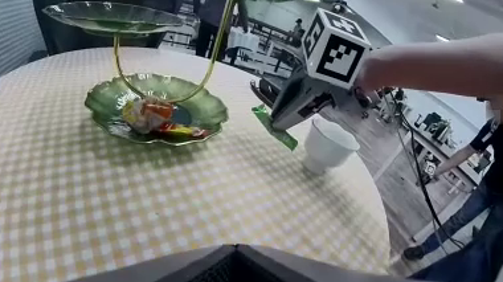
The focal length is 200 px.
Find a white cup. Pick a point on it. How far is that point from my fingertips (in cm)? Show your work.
Where the fingertips would meet: at (246, 240), depth ≈ 11.0 cm
White cup: at (327, 144), depth ≈ 34.7 cm
Ahead = object depth − fingertip depth = 34.7 − 11.0 = 23.7 cm
Right of the fingertips ≈ 16.6 cm
Down from the fingertips ≈ -6.1 cm
Distance = √(ahead² + right² + down²) = √(23.7² + 16.6² + (-6.1)²) = 29.6 cm
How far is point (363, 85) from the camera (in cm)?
25.0
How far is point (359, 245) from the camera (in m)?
0.28
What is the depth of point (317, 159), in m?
0.38
